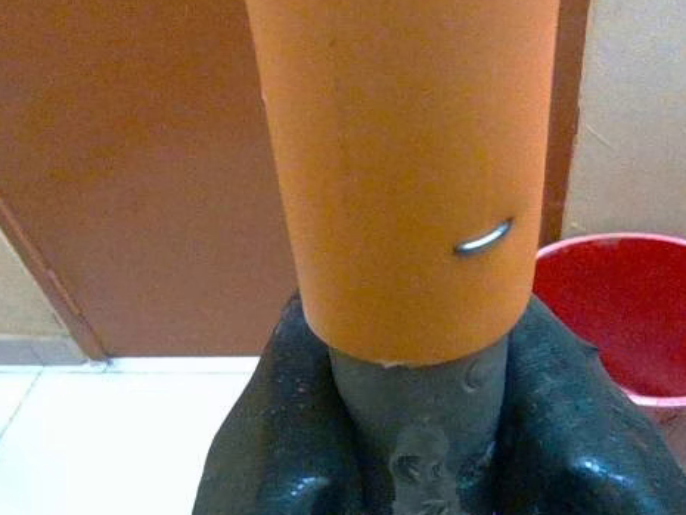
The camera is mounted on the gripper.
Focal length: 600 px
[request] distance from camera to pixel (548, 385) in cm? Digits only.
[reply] 6.4
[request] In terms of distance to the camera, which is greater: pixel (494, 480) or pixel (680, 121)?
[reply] pixel (680, 121)
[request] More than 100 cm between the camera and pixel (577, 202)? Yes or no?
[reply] No
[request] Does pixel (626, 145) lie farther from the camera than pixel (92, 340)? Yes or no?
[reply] No
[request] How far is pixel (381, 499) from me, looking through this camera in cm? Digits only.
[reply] 7.4
